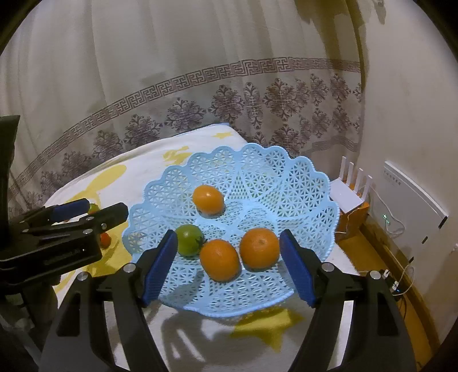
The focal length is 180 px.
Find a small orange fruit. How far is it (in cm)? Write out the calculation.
Location: (209, 200)
Endpoints: (192, 200), (223, 200)
Span in the image = 223 - 192 = 31 px
Physical span: about 4.0 cm
Distance from the camera = focal length * physical span / span in the image = 180 * 4.0 / 31 = 23.2 cm
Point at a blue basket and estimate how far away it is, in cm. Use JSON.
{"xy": [271, 190], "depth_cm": 22.4}
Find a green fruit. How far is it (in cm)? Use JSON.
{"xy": [191, 239], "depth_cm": 17.0}
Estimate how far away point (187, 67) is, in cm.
45.4
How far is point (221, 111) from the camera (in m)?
0.57
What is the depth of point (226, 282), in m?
0.14
